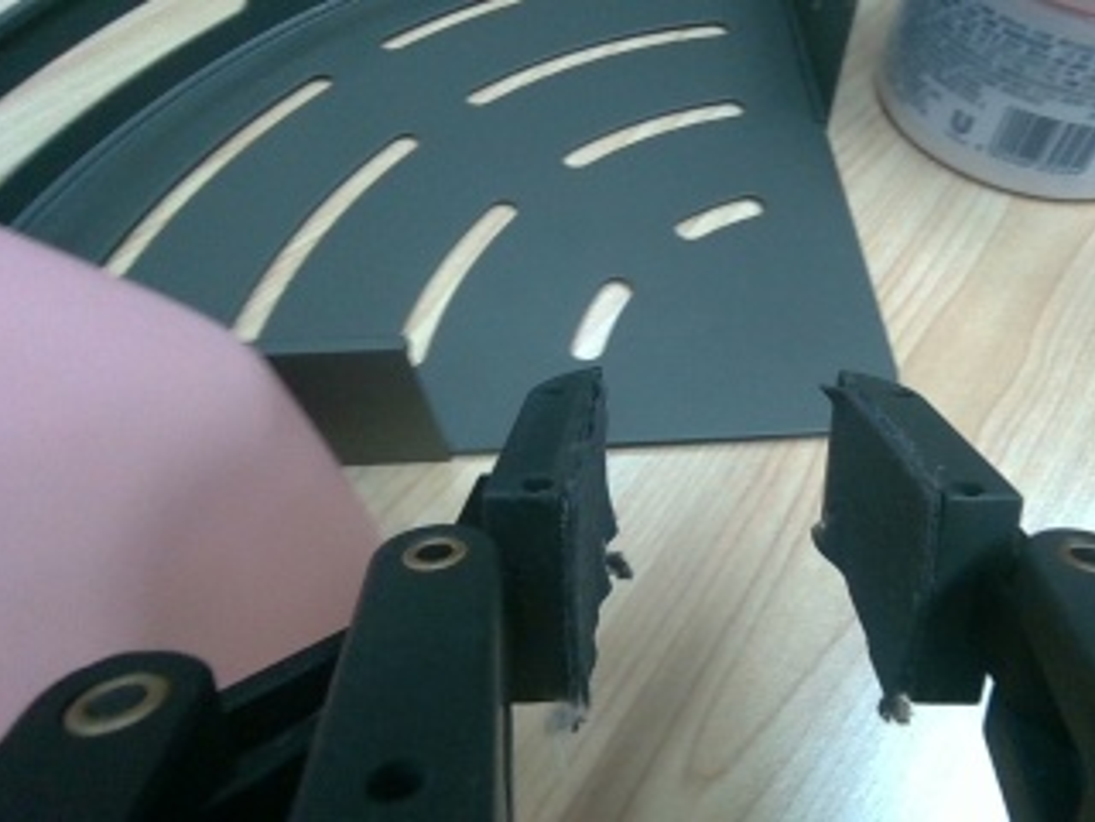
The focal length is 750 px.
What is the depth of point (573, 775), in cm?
12.7
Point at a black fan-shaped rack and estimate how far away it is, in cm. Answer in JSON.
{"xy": [610, 190], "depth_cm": 20.0}
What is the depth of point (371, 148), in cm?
20.8
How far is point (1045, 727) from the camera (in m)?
0.066
